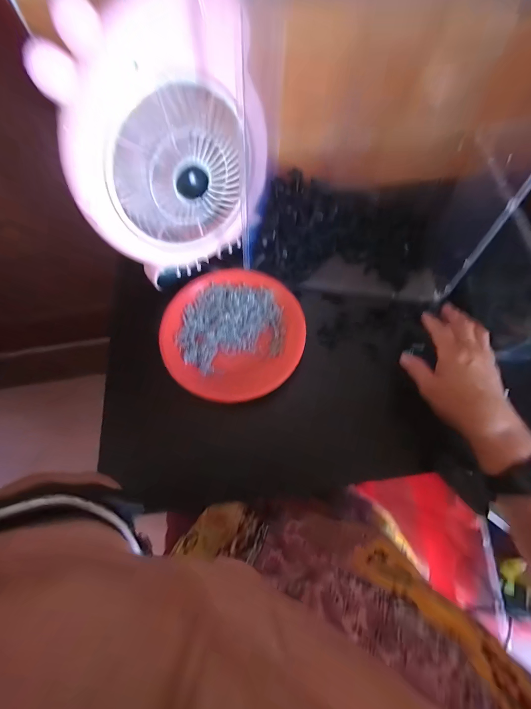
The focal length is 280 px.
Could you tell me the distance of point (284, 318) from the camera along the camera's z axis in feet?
1.36

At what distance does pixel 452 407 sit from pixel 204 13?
45.3 cm

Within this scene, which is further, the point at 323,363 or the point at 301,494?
the point at 323,363

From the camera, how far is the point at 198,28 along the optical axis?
260mm

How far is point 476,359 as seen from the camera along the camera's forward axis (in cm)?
31.0

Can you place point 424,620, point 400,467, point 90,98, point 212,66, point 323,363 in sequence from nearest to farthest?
point 424,620 < point 90,98 < point 212,66 < point 400,467 < point 323,363

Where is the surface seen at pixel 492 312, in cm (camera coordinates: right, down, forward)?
(30.9, -5.7, 38.6)

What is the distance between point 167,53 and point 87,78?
7.5 cm

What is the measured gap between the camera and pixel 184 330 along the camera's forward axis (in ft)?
1.33

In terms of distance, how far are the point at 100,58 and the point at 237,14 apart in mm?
139

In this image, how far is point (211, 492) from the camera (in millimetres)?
539

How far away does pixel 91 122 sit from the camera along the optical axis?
26.8 centimetres

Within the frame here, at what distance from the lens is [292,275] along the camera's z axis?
0.44 metres

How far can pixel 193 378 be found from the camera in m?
0.38

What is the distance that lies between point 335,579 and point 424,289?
39.7 centimetres

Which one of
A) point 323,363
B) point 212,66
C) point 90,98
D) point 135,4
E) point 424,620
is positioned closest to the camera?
point 424,620

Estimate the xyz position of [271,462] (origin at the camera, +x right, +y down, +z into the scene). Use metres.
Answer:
(0.008, 0.145, 0.380)

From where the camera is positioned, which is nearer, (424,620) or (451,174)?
(424,620)

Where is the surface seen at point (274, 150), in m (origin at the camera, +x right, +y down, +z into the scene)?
(0.013, -0.300, 0.416)

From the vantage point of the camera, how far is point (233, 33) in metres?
0.28

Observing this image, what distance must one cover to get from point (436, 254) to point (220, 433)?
1.586 feet

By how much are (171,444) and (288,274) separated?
351 millimetres

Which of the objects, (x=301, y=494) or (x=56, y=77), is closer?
(x=56, y=77)
